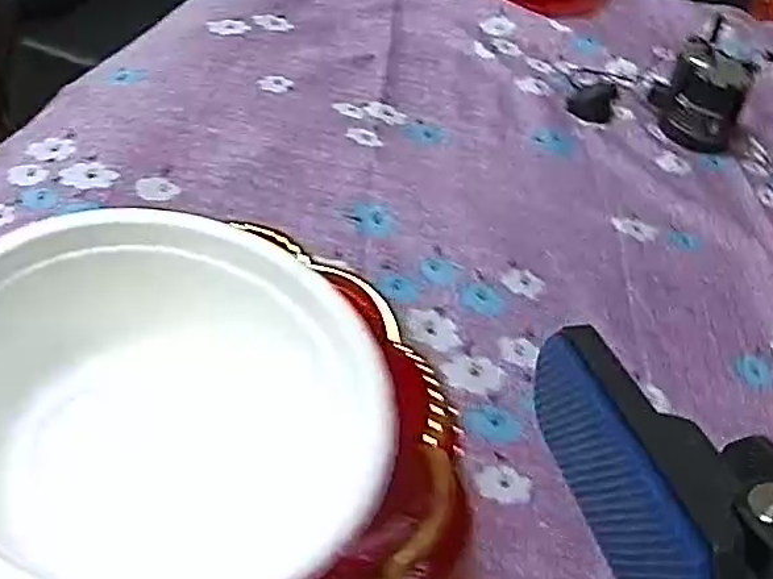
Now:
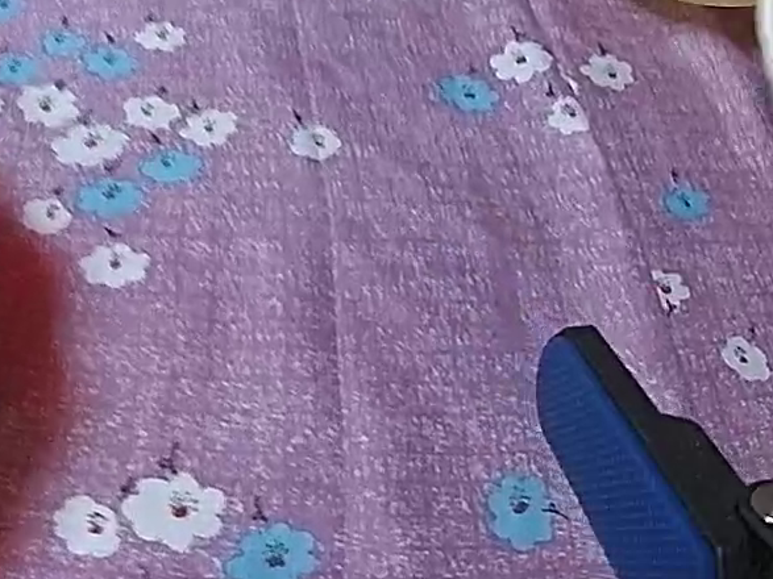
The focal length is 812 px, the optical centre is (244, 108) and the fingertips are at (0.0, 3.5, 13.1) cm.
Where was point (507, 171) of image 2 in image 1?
out of view
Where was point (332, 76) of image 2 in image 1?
[658, 344]
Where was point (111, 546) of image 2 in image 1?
out of view
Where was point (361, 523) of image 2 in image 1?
out of view
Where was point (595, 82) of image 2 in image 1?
out of view
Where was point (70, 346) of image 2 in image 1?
[470, 549]
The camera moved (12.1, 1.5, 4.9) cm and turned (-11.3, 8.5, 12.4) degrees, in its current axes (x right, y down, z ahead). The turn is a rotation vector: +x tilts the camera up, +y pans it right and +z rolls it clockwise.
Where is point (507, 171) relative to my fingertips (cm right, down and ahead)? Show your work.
In image 1: out of view, so can't triangulate
Depth: about 29.2 cm
Right of the camera: about 9.9 cm
Down from the camera: about 2.4 cm
From the fingertips = (right, down, depth) - fingertips = (9.9, 2.4, 29.2) - (0.0, 3.5, 13.1) = (9.9, -1.1, 16.1) cm
Between the fingers? no
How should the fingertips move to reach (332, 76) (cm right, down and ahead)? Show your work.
In image 1: (658, 344)
Lens distortion: too large to triangulate
Depth: about 33.0 cm
Right of the camera = (x - centre x) * depth / focal length = (332 - 244) * 33.0 / 812 = 3.6 cm
Down from the camera = (y - centre y) * depth / focal length = (76 - 108) * 33.0 / 812 = -1.3 cm
From the fingertips = (right, down, depth) - fingertips = (3.6, -1.3, 33.0) - (0.0, 3.5, 13.1) = (3.6, -4.8, 19.9) cm
Between the fingers? no
